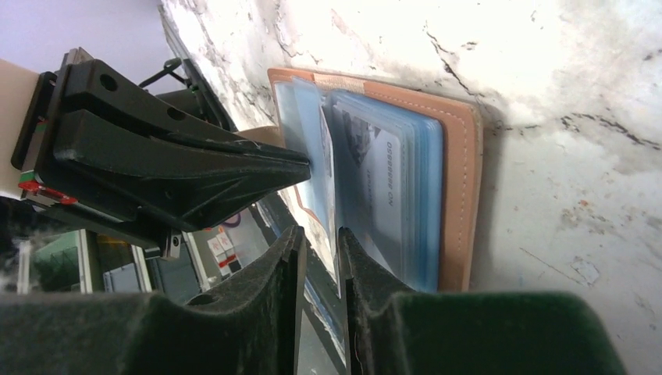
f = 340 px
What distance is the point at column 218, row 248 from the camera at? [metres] 0.856 metres
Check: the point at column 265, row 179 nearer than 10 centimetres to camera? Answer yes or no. no
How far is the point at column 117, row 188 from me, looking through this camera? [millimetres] 155 millimetres
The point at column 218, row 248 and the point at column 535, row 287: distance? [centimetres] 84.1 centimetres
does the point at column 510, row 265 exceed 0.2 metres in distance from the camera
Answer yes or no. no
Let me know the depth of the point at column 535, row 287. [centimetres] 10.0 centimetres
